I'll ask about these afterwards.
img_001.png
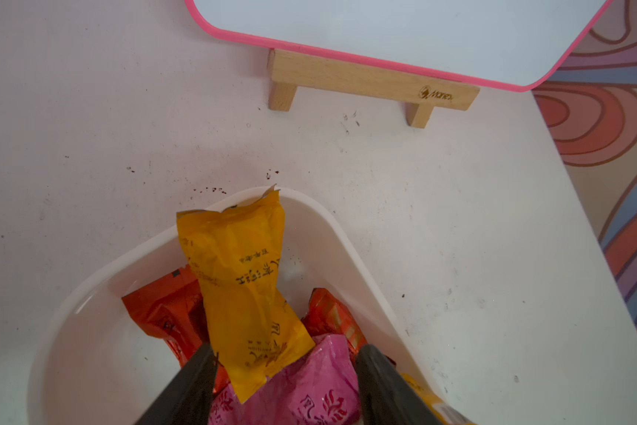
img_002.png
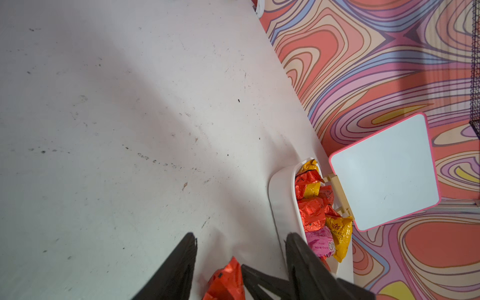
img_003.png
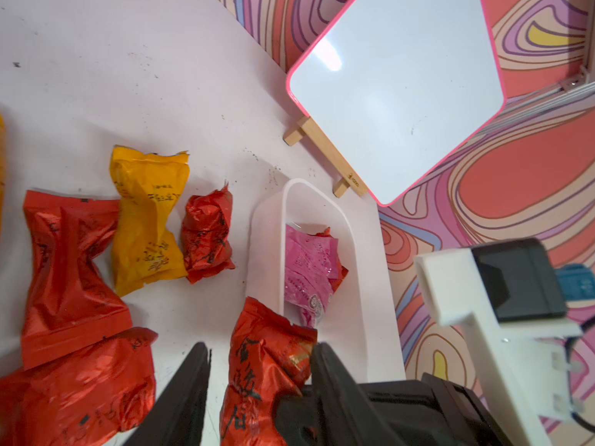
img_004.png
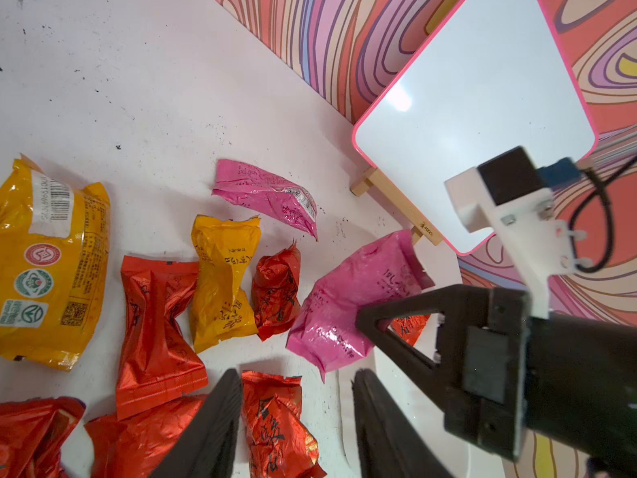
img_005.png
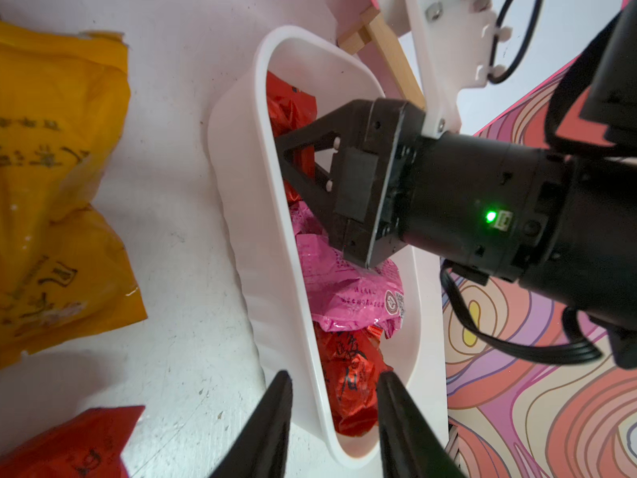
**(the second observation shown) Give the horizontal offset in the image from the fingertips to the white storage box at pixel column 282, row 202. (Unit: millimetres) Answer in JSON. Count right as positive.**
{"right_mm": 79}

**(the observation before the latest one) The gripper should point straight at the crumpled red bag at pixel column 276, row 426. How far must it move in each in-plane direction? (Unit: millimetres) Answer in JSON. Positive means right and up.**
{"right_mm": -16, "up_mm": -129}

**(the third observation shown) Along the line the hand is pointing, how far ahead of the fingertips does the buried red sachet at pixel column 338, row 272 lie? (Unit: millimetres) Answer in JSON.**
{"result_mm": 210}

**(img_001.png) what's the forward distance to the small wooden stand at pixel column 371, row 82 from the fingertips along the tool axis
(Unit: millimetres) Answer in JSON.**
{"result_mm": 162}

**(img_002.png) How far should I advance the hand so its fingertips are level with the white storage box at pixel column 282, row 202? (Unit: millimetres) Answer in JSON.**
{"result_mm": 175}

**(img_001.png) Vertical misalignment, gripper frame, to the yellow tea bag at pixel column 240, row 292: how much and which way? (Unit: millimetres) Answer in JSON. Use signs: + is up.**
{"up_mm": 3}

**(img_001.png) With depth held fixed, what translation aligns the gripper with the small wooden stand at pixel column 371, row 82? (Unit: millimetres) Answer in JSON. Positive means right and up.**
{"right_mm": 70, "up_mm": 89}

